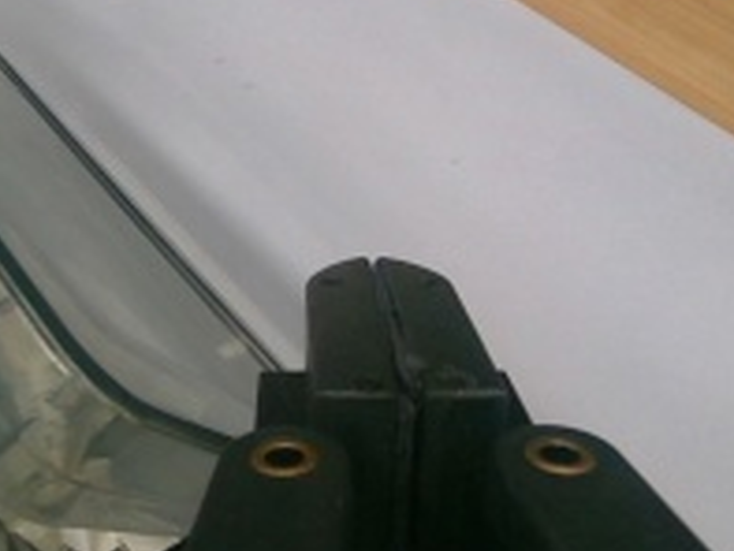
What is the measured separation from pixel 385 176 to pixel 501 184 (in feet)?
0.129

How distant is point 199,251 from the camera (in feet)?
0.866

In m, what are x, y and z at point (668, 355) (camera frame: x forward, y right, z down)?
(0.246, 0.088, 0.024)

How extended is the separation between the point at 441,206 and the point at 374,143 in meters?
0.036

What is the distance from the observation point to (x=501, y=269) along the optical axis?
26.1 centimetres

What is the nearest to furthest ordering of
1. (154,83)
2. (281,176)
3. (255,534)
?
(255,534), (281,176), (154,83)

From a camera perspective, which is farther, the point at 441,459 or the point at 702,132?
the point at 702,132

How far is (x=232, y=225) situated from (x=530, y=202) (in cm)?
10.0

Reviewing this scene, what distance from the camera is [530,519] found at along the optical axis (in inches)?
2.54

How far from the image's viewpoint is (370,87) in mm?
305

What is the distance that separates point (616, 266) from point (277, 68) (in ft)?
0.474

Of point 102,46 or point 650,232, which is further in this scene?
point 102,46

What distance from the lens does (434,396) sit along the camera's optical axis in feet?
0.254

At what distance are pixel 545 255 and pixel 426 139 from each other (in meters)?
0.061

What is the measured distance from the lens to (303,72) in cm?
30.9

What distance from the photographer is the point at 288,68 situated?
0.310 meters

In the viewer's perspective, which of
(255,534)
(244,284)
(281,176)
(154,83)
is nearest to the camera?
(255,534)

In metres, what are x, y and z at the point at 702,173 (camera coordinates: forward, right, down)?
(0.282, 0.112, -0.035)

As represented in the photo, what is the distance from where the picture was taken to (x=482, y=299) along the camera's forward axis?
25.6 centimetres

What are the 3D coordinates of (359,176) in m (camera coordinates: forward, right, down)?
(0.281, -0.003, -0.034)

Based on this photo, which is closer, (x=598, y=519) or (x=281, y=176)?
(x=598, y=519)

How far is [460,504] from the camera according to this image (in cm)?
7.9

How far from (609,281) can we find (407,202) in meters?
0.069
